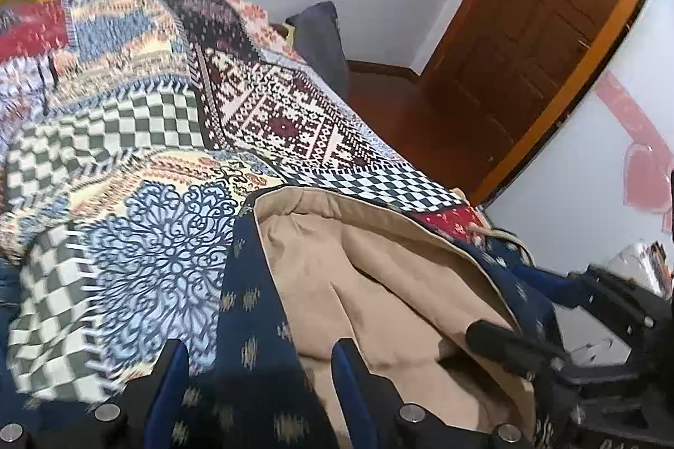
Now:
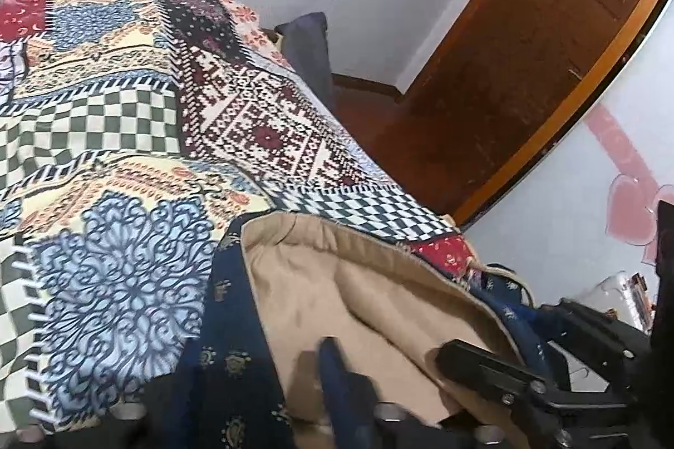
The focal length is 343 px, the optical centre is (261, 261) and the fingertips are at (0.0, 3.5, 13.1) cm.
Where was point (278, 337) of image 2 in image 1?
[291, 287]
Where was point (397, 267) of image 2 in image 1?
[391, 227]
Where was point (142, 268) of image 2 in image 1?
[179, 240]
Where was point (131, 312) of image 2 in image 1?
[171, 275]
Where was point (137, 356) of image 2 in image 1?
[177, 309]
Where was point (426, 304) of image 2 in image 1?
[420, 258]
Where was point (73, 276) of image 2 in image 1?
[120, 251]
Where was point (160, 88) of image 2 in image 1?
[181, 89]
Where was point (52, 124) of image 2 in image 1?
[88, 128]
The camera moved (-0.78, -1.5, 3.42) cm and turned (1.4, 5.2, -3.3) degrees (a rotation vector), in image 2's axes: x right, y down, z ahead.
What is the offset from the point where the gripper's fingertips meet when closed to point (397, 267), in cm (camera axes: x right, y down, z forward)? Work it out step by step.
Match in image 1: (391, 227)
Lens distortion: small
With the camera's turn undone = (391, 227) rotated by (-1.4, -5.2, 3.3) degrees = (358, 243)
Disparity in x = 358 - 397 = -39 px
Pixels from centre = 358 - 261 = 97 px
Depth = (focal length · move right - pixels from centre · move ahead) / disparity = (343 · (-0.78) - 97 · 3.42) / (-39) = (-267.54 - 331.74) / (-39) = -599.28 / (-39) = 15.4 cm
Right of the camera ≈ 6.5 cm
Down from the camera ≈ 0.3 cm
From the fingertips = (right, down, depth) - fingertips = (6.5, 0.3, 15.4) - (0.0, 3.5, 13.1) = (6.5, -3.2, 2.3) cm
Is that point where the fingertips would close? no
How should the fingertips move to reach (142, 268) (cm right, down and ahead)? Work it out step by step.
Match in image 1: (179, 240)
Lens distortion: small
With the camera's turn undone = (179, 240) rotated by (-1.4, -5.2, 3.3) degrees = (147, 242)
Disparity in y = 242 - 268 = -26 px
Pixels from centre = 242 - 261 = -19 px
Depth = (focal length · move down - pixels from centre · move ahead) / disparity = (343 · (-1.5) - (-19) · 3.42) / (-26) = (-514.5 - (-64.98)) / (-26) = -449.52 / (-26) = 17.3 cm
Right of the camera ≈ -6.2 cm
Down from the camera ≈ 0.4 cm
From the fingertips = (right, down, depth) - fingertips = (-6.2, 0.4, 17.3) - (0.0, 3.5, 13.1) = (-6.2, -3.1, 4.2) cm
Is that point where the fingertips would close? no
